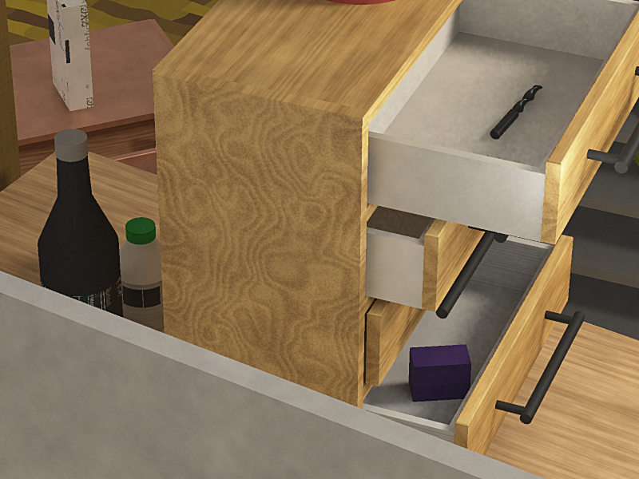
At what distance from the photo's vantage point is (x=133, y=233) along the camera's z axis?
2139 millimetres

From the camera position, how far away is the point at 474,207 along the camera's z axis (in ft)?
5.554

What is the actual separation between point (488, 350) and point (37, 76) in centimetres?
160.2

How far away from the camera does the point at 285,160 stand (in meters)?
1.712

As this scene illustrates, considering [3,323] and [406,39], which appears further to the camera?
[406,39]

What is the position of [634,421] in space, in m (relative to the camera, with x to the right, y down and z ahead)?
(0.308, 0.177, 2.103)

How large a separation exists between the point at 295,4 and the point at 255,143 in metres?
0.162

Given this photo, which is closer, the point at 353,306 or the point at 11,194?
the point at 353,306

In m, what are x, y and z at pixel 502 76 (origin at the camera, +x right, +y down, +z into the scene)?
(0.161, -0.144, 1.896)

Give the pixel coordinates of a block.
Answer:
(439, 373)

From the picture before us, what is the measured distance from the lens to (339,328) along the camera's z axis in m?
1.783

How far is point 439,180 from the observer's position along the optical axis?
169.2 cm

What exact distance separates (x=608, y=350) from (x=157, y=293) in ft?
1.516

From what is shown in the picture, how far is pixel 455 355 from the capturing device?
6.383 feet

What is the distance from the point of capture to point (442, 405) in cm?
194.9

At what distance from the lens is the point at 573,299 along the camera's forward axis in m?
3.699

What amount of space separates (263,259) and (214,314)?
83 mm

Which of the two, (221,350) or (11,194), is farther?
(11,194)
